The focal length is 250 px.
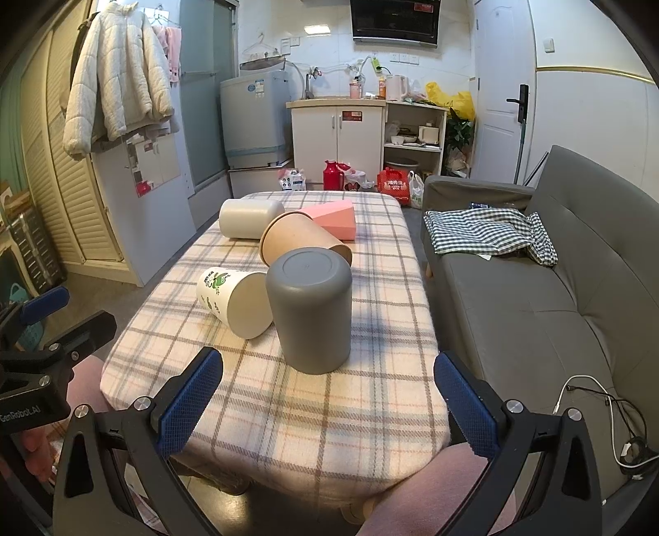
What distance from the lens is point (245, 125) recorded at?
1657mm

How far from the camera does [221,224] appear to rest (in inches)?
15.80

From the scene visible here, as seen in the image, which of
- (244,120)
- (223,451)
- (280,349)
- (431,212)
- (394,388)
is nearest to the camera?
(223,451)

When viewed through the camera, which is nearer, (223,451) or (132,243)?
(223,451)

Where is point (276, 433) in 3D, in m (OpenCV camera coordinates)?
(-0.045, 0.131, 0.181)

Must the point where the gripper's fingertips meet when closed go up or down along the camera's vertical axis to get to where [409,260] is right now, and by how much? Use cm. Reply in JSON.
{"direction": "up", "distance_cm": 6.2}

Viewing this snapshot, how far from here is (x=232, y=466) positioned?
160 mm

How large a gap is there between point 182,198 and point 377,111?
1508 millimetres

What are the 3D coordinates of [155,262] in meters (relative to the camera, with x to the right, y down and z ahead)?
(-1.015, -0.089, 1.232)

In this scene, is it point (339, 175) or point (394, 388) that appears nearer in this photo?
point (394, 388)

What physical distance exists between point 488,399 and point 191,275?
0.40 m

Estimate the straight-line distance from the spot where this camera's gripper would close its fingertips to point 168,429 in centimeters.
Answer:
9.0

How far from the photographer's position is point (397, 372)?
0.745ft

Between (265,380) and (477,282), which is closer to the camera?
(265,380)

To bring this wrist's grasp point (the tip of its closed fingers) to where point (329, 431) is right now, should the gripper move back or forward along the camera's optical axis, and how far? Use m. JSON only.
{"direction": "forward", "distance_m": 0.054}

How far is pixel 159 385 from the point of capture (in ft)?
0.68

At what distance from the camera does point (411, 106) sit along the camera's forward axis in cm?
161.8

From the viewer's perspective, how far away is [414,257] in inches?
14.94

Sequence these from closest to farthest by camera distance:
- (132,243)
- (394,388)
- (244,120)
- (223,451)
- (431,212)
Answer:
1. (223,451)
2. (394,388)
3. (431,212)
4. (132,243)
5. (244,120)

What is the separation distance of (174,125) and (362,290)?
1.50 meters

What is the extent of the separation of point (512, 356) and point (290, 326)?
52.0cm

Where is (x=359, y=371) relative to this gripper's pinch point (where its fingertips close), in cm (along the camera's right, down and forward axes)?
(2.8, 5.3, 10.2)

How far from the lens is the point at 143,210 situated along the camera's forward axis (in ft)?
3.56

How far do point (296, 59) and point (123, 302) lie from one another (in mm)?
2322

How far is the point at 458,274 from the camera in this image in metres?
0.67

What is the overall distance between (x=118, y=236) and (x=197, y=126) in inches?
40.20

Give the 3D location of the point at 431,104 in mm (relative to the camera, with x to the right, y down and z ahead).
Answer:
(809, -1372, 1555)
